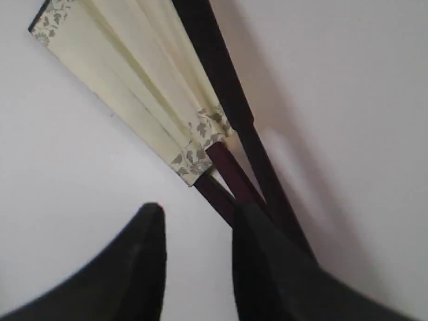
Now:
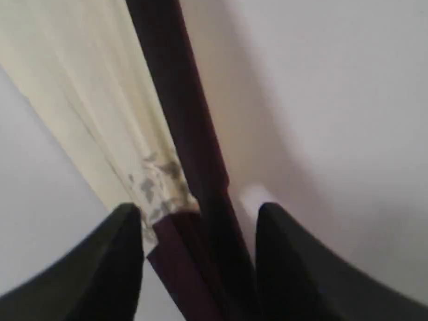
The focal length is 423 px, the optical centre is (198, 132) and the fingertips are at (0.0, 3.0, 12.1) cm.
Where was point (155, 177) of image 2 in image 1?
[206, 121]
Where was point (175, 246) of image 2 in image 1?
[223, 161]
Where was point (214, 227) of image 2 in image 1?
[249, 149]
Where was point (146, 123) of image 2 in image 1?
[199, 89]
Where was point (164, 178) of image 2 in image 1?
[211, 121]
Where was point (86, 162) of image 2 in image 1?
[146, 130]
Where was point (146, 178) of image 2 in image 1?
[200, 123]
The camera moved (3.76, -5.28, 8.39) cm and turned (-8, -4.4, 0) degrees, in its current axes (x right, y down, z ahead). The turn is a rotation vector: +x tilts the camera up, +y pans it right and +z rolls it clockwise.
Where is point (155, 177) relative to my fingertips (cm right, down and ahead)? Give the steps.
In image 1: (206, 121)
Lens distortion: small
Without the rotation = (206, 121) rotated by (8, 4.4, 0) degrees = (239, 61)
Parallax in y = 61 − 177 = -116 px
Pixels from centre = 61 − 132 = -71 px
Depth = (focal length × move down − pixels from centre × move ahead) / parallax = (423 × (-5.28) − (-71) × 8.39) / (-116) = (-2233.44 − (-595.69)) / (-116) = -1637.75 / (-116) = 14.1 cm
Right of the camera = (x − centre x) × depth / focal length = (155 − 198) × 14.1 / 423 = -1.4 cm
Down from the camera = (y − centre y) × depth / focal length = (177 − 132) × 14.1 / 423 = 1.5 cm
Offset = (right, down, depth) − fingertips = (-1.4, 1.5, 14.1) − (0.0, 3.0, 12.1) = (-1.4, -1.5, 2.0) cm
Between the fingers? no
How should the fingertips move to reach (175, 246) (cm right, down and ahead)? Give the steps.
In image 1: (223, 161)
Lens distortion: small
Without the rotation = (223, 161) rotated by (8, 4.4, 0) degrees = (256, 102)
Parallax in y = 102 − 246 = -144 px
Pixels from centre = 102 − 132 = -30 px
Depth = (focal length × move down − pixels from centre × move ahead) / parallax = (423 × (-5.28) − (-30) × 8.39) / (-144) = (-2233.44 − (-251.7)) / (-144) = -1981.74 / (-144) = 13.8 cm
Right of the camera = (x − centre x) × depth / focal length = (175 − 198) × 13.8 / 423 = -0.8 cm
Down from the camera = (y − centre y) × depth / focal length = (246 − 132) × 13.8 / 423 = 3.7 cm
Offset = (right, down, depth) − fingertips = (-0.8, 3.7, 13.8) − (0.0, 3.0, 12.1) = (-0.8, 0.7, 1.7) cm
Between the fingers? maybe
